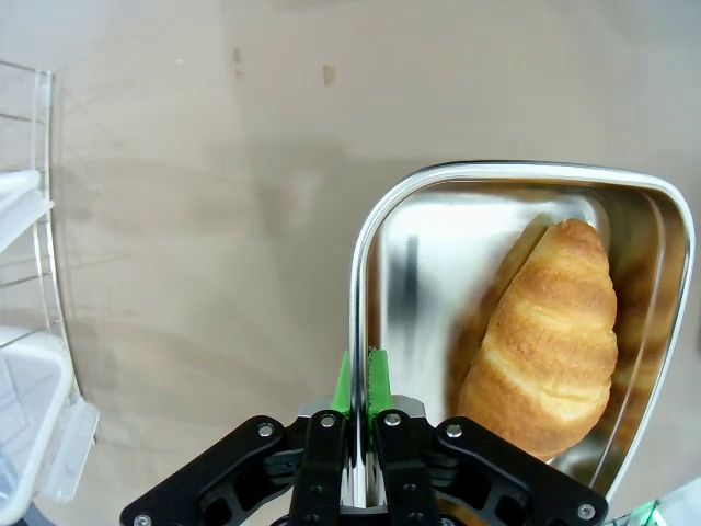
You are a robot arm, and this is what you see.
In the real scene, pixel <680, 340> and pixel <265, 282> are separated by 13.3 inches, point to point.
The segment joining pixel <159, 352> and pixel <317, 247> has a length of 5.2 inches.
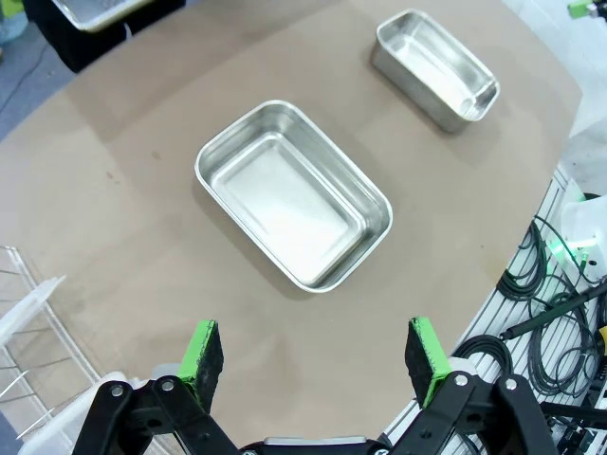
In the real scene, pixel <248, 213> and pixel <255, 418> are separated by 8.6 inches, point to point.
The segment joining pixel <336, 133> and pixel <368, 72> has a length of 4.6 inches.
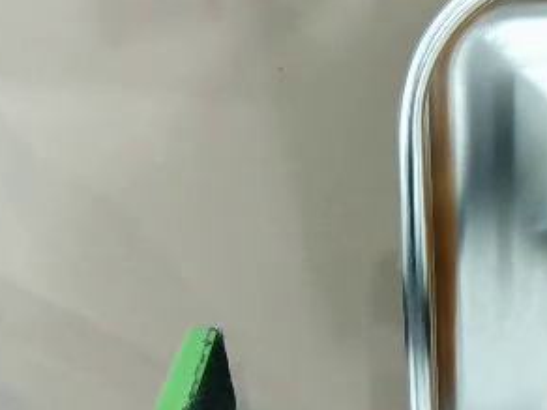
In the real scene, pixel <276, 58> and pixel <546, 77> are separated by 2.6 inches, point to point.
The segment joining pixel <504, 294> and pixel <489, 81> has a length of 2.3 inches.
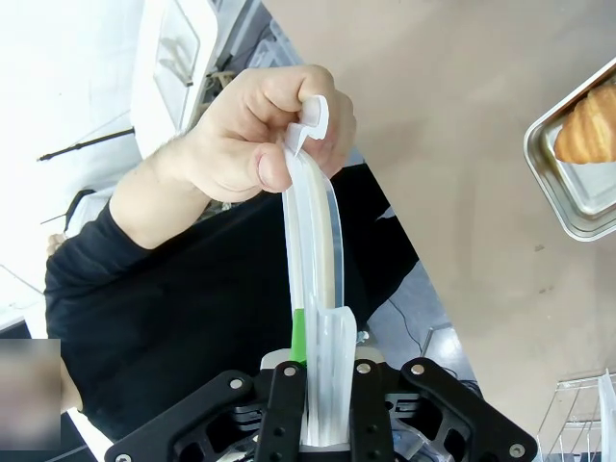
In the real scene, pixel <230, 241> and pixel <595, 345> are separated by 21.6 inches, point to point.
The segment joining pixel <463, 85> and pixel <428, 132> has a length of 3.2 inches.
